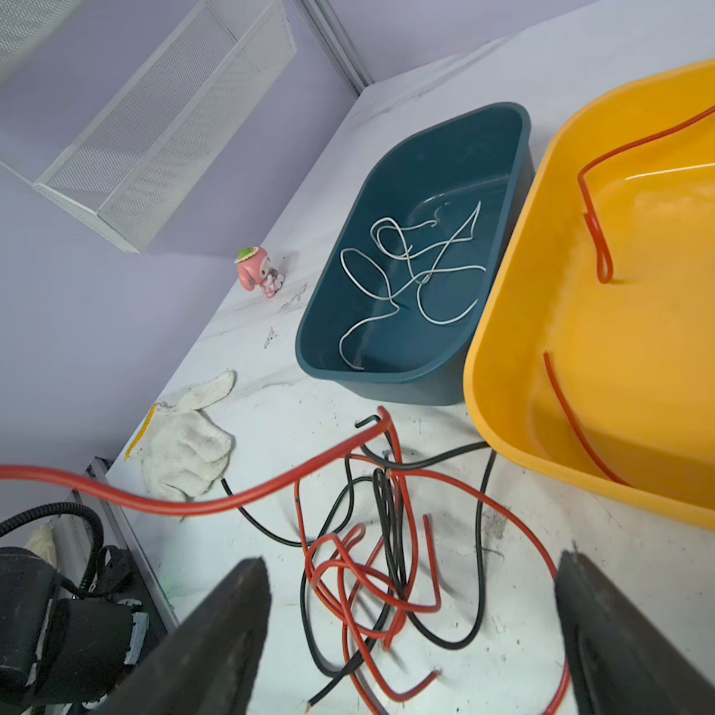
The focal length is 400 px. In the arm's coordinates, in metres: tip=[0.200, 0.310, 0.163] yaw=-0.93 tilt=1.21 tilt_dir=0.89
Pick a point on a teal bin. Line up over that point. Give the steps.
Teal bin: pixel (464, 162)
Spot straight below the gripper: (571, 628)
Gap right in the picture ≈ 0.000 m
Gap up in the picture ≈ 0.344 m
Picture right, in the arm's axes = (cos(yaw), sin(yaw)) = (cos(-0.93), sin(-0.93)) = (0.598, -0.802)
Picture up, in the arm's axes = (-sin(yaw), cos(yaw)) = (0.802, 0.598)
Move = gap right × picture right + gap up × picture up = 0.000 × (0.598, -0.802) + 0.344 × (0.802, 0.598) = (0.276, 0.206) m
New position = tip + move = (0.200, 0.310) + (0.276, 0.206) = (0.476, 0.516) m
Length of the move = √(0.276² + 0.206²) = 0.344 m
Lined up to begin with (within 0.02 m)? 0.344 ≥ 0.02, so no
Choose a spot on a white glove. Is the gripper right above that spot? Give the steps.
White glove: pixel (186, 448)
Spot straight below the gripper: (571, 628)
Gap right in the picture ≈ -0.350 m
Gap up in the picture ≈ 0.166 m
Picture right, in the arm's axes = (cos(yaw), sin(yaw)) = (cos(-0.93), sin(-0.93)) = (0.598, -0.802)
Picture up, in the arm's axes = (-sin(yaw), cos(yaw)) = (0.802, 0.598)
Move = gap right × picture right + gap up × picture up = -0.350 × (0.598, -0.802) + 0.166 × (0.802, 0.598) = (-0.076, 0.380) m
New position = tip + move = (0.200, 0.310) + (-0.076, 0.380) = (0.124, 0.690) m
Length of the move = √((-0.076)² + 0.380²) = 0.388 m
Lined up (within 0.02 m)? 0.388 ≥ 0.02, so no
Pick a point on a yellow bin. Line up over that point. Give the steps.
Yellow bin: pixel (695, 370)
Spot straight below the gripper: (571, 628)
Gap right in the picture ≈ 0.093 m
Gap up in the picture ≈ 0.103 m
Picture right, in the arm's axes = (cos(yaw), sin(yaw)) = (cos(-0.93), sin(-0.93)) = (0.598, -0.802)
Picture up, in the arm's axes = (-sin(yaw), cos(yaw)) = (0.802, 0.598)
Move = gap right × picture right + gap up × picture up = 0.093 × (0.598, -0.802) + 0.103 × (0.802, 0.598) = (0.138, -0.013) m
New position = tip + move = (0.200, 0.310) + (0.138, -0.013) = (0.338, 0.297) m
Length of the move = √(0.138² + (-0.013)²) = 0.139 m
Lined up to begin with (within 0.02 m)? 0.139 ≥ 0.02, so no
